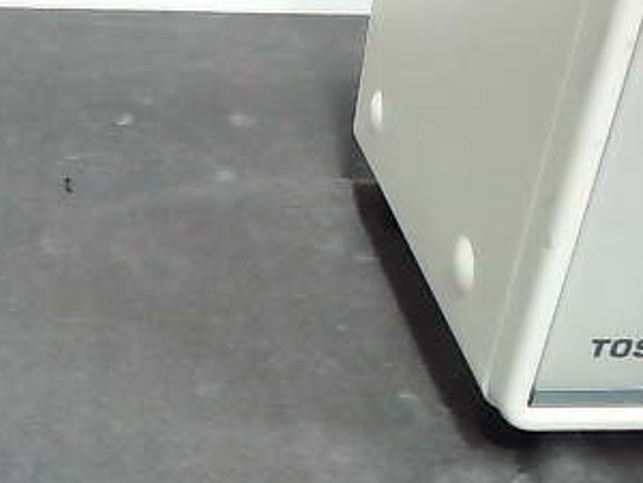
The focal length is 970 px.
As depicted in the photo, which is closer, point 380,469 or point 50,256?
point 380,469

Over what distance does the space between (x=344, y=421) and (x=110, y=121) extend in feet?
0.856

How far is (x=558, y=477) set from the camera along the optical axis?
0.311 m

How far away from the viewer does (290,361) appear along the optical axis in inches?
13.70

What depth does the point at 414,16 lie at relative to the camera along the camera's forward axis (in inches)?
14.19

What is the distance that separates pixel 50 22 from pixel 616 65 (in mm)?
497

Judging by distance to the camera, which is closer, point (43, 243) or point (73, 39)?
point (43, 243)

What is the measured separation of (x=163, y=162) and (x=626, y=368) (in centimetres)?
26.2

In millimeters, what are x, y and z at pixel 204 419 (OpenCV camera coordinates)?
(-38, 58, 313)

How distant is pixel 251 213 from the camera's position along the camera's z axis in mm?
443

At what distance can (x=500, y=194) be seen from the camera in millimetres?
283

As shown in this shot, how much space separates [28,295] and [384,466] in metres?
0.153

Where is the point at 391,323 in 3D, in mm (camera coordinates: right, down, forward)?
(26, 31, 376)

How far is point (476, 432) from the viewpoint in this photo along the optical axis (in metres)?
0.325

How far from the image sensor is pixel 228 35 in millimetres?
661

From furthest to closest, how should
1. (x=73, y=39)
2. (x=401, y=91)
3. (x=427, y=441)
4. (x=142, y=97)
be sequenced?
(x=73, y=39)
(x=142, y=97)
(x=401, y=91)
(x=427, y=441)

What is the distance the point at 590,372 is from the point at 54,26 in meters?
0.472

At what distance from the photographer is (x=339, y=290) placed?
1.289 feet

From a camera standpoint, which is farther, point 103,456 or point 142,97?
point 142,97

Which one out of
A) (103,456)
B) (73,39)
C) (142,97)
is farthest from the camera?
(73,39)

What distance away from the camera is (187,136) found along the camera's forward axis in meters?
0.510

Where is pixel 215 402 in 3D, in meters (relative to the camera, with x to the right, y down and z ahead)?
(-0.035, 0.054, 0.322)
